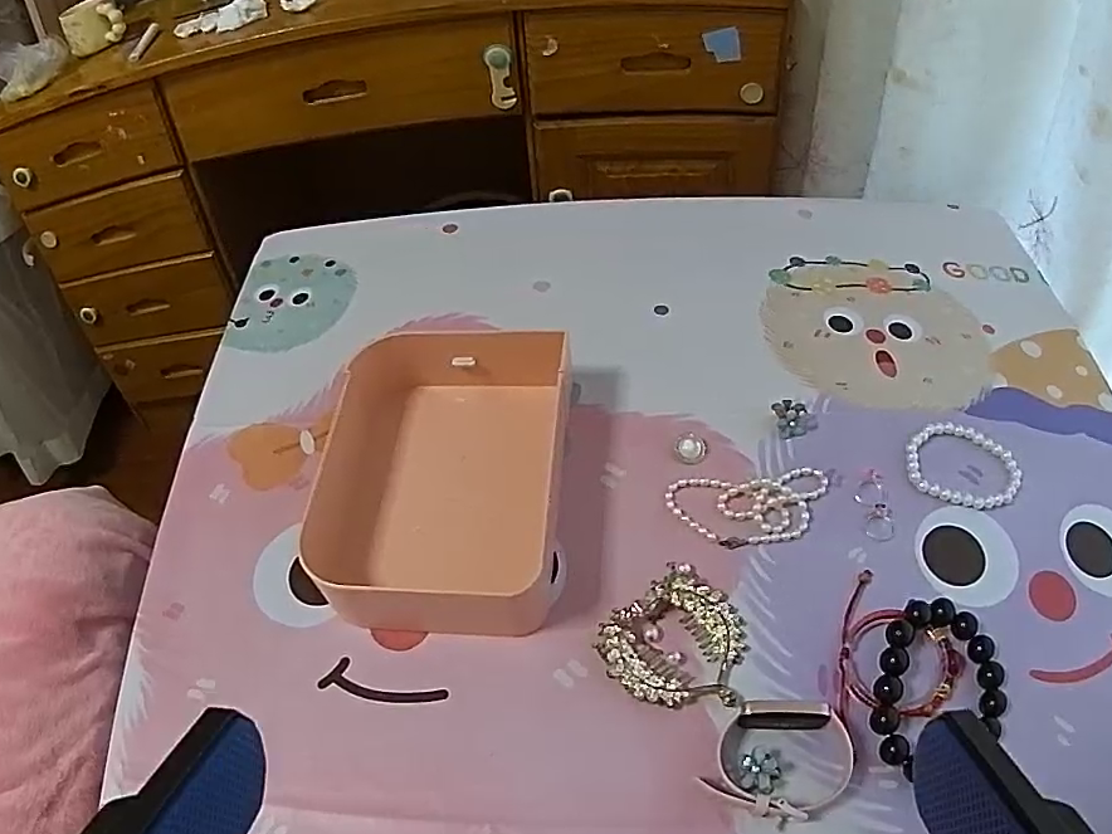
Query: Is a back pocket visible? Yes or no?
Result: No
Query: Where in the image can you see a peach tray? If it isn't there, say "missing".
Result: (434, 481)
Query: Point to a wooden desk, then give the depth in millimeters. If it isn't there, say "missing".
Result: (398, 72), 862 millimetres
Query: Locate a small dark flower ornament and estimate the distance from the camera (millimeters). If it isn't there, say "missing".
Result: (789, 417), 456 millimetres
